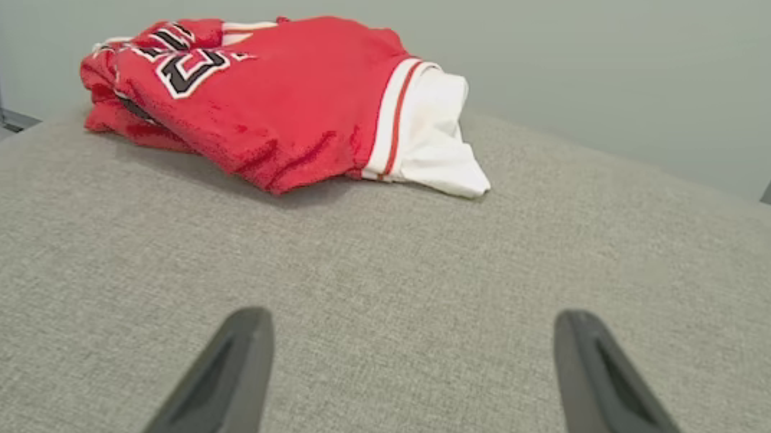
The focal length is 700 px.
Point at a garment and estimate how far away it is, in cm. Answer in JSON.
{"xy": [298, 99], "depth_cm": 34.7}
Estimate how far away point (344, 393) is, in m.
0.244
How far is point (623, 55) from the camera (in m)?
0.719
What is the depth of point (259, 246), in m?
0.301
